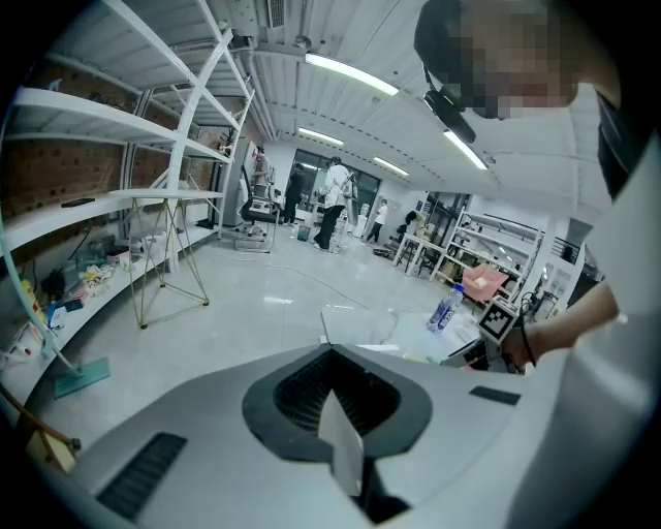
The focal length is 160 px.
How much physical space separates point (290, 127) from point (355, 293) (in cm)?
514.9

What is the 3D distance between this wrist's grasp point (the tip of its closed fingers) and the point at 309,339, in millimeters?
870

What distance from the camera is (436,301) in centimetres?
207.0

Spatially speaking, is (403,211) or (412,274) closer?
(412,274)

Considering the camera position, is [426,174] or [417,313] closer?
[417,313]

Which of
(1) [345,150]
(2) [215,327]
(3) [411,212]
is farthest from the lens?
(3) [411,212]

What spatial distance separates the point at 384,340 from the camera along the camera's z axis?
0.425 m

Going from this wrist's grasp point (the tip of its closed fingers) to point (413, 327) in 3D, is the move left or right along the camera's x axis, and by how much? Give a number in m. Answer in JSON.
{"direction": "right", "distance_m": 0.315}

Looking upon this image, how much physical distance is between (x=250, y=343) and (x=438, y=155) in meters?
4.757

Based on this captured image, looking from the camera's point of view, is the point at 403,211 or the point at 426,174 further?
the point at 403,211

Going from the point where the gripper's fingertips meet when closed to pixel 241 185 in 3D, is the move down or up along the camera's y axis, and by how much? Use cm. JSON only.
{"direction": "up", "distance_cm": 140.7}

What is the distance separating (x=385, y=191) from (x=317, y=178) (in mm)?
2481

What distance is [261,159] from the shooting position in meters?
2.762

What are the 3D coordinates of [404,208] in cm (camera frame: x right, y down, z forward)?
(291.8, -230.1, 541.5)

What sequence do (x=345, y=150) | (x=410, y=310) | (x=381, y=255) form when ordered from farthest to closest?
(x=345, y=150)
(x=381, y=255)
(x=410, y=310)

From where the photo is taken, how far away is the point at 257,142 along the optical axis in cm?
363.4

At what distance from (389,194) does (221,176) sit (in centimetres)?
523.7

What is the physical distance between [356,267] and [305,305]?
4.695 ft

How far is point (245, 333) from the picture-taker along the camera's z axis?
2.552 ft

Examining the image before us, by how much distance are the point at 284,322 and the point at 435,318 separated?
83.1 cm

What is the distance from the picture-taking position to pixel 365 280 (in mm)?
2004

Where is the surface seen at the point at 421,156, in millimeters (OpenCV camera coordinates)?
(2430, -2901, 3172)

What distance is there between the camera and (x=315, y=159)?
4653 millimetres

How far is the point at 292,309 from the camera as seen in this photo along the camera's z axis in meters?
1.096

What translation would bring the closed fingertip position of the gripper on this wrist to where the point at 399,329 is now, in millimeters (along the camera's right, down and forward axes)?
(238, 158, 382)

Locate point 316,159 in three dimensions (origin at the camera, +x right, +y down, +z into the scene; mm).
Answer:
(-395, -3687, 4656)

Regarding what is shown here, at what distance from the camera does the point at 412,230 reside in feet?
18.396
